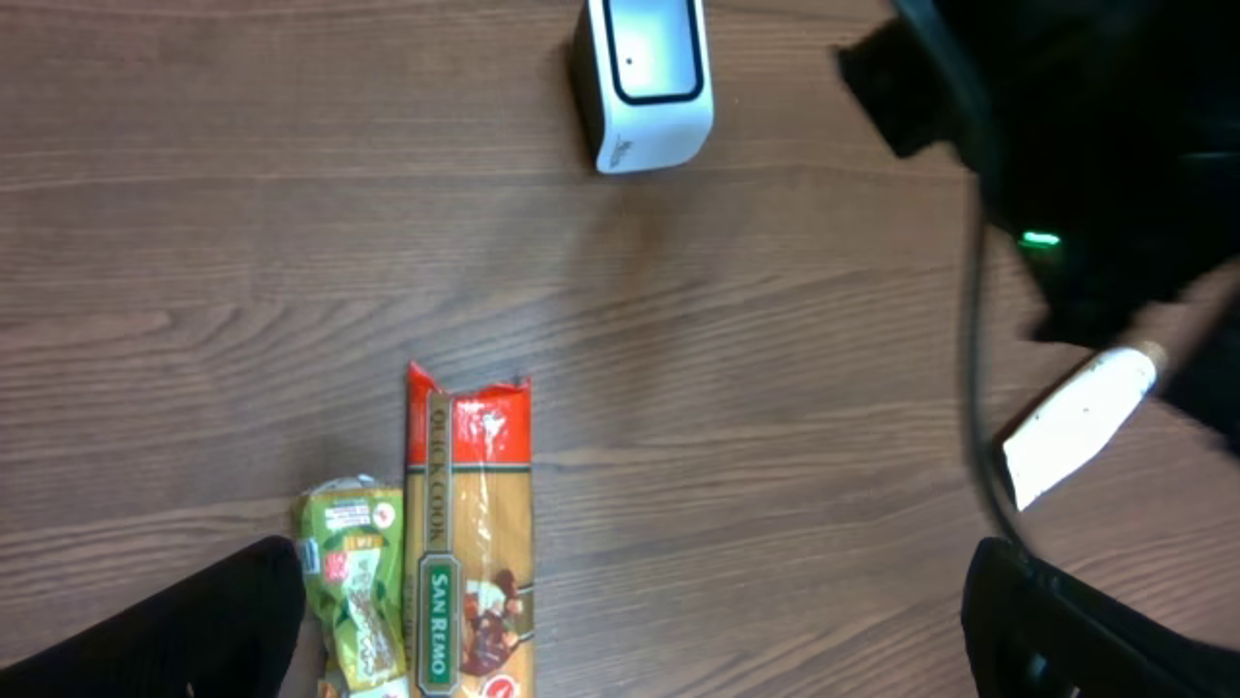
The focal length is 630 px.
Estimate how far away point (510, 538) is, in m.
0.39
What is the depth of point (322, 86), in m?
0.45
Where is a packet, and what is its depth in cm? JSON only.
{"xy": [467, 474], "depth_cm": 38.6}
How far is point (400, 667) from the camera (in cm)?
34.9
